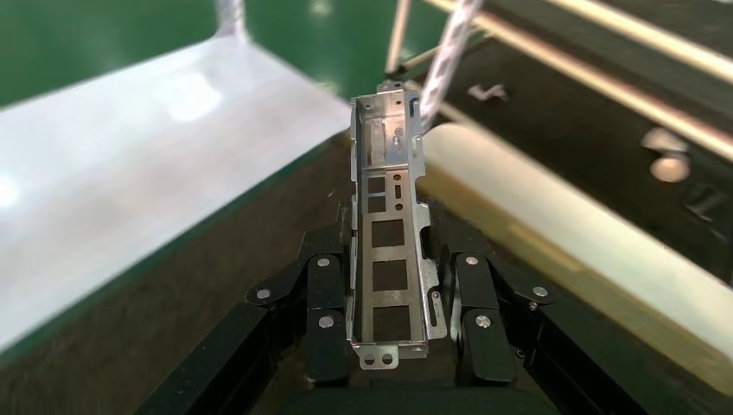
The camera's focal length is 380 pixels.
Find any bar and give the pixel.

(389, 234)

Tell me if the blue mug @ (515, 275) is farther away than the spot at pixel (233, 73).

not in view

